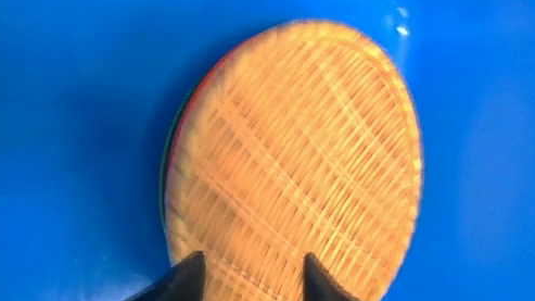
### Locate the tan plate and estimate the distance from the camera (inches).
x=295, y=185, 8.6 inches

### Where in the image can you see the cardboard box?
I don't see a cardboard box.

